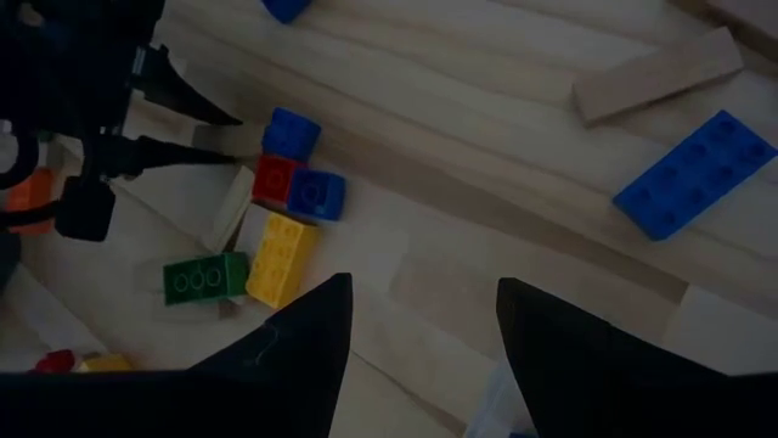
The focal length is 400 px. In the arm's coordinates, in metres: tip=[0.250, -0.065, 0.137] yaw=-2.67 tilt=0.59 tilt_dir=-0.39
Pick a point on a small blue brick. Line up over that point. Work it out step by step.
Small blue brick: at (725, 152)
Where the gripper would land: (504, 268)
Error right in the image ≈ 0.110 m
Error up in the image ≈ 0.059 m
Image right, in the arm's axes = (cos(yaw), sin(yaw)) = (cos(-2.67), sin(-2.67)) = (-0.891, -0.454)
Image up, in the arm's axes = (-sin(yaw), cos(yaw)) = (0.454, -0.891)
Move = error right * image right + error up * image up = 0.110 * (-0.891, -0.454) + 0.059 * (0.454, -0.891) = (-0.071, -0.103) m
Target = tip + move = (0.250, -0.065) + (-0.071, -0.103) = (0.179, -0.168) m
Distance to move = sqrt((-0.071)^2 + (-0.103)^2) = 0.125 m
Lined up to begin with (within 0.02 m)? 0.125 >= 0.02, so no
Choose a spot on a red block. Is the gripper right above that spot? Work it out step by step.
Red block: at (276, 168)
Where the gripper would land: (504, 268)
Error right in the image ≈ -0.156 m
Error up in the image ≈ 0.070 m
Image right, in the arm's axes = (cos(yaw), sin(yaw)) = (cos(-2.67), sin(-2.67)) = (-0.891, -0.454)
Image up, in the arm's axes = (-sin(yaw), cos(yaw)) = (0.454, -0.891)
Move = error right * image right + error up * image up = -0.156 * (-0.891, -0.454) + 0.070 * (0.454, -0.891) = (0.171, 0.008) m
Target = tip + move = (0.250, -0.065) + (0.171, 0.008) = (0.421, -0.057) m
Distance to move = sqrt(0.171^2 + 0.008^2) = 0.171 m
Lined up (within 0.02 m)? 0.171 >= 0.02, so no
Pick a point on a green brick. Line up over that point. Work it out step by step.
Green brick: at (207, 279)
Where the gripper would land: (504, 268)
Error right in the image ≈ -0.204 m
Error up in the image ≈ -0.011 m
Image right, in the arm's axes = (cos(yaw), sin(yaw)) = (cos(-2.67), sin(-2.67)) = (-0.891, -0.454)
Image up, in the arm's axes = (-sin(yaw), cos(yaw)) = (0.454, -0.891)
Move = error right * image right + error up * image up = -0.204 * (-0.891, -0.454) + (-0.011) * (0.454, -0.891) = (0.177, 0.102) m
Target = tip + move = (0.250, -0.065) + (0.177, 0.102) = (0.427, 0.037) m
Distance to move = sqrt(0.177^2 + 0.102^2) = 0.204 m
Lined up to begin with (within 0.02 m)? 0.204 >= 0.02, so no
